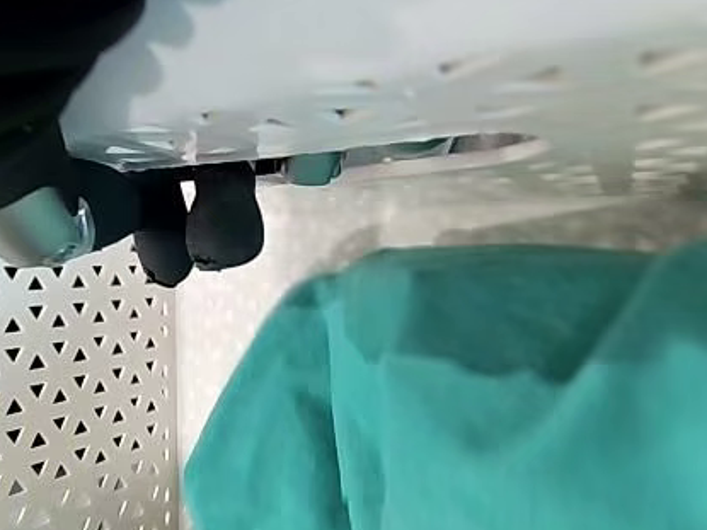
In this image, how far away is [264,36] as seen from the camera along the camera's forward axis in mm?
59

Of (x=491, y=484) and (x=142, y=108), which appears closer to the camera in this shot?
(x=142, y=108)

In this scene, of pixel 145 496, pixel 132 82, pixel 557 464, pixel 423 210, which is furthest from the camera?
pixel 145 496

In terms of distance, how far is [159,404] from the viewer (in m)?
0.23

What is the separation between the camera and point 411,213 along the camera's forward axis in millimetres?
164

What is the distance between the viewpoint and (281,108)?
70 mm

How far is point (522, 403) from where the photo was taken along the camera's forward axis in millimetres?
111

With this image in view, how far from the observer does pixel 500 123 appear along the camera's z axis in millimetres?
75

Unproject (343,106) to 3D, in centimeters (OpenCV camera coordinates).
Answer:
(-0.1, -2.1, 7.0)

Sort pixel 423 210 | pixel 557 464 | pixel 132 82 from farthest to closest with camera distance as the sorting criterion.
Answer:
pixel 423 210, pixel 557 464, pixel 132 82

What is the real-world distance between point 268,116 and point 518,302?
69 mm

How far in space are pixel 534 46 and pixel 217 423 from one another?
0.14m

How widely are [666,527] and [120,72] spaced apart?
106 millimetres

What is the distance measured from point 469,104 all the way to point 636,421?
63 millimetres

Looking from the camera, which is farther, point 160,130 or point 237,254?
point 237,254

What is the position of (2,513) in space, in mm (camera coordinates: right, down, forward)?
(-124, 89, 175)

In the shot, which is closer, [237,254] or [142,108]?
[142,108]

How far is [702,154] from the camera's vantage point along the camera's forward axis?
0.295 ft

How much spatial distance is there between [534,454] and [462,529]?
0.84 inches

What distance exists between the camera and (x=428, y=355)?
12.2 cm

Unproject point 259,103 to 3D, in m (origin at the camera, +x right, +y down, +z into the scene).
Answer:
(-0.012, -0.021, 0.069)

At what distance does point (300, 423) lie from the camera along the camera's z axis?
14.8 cm
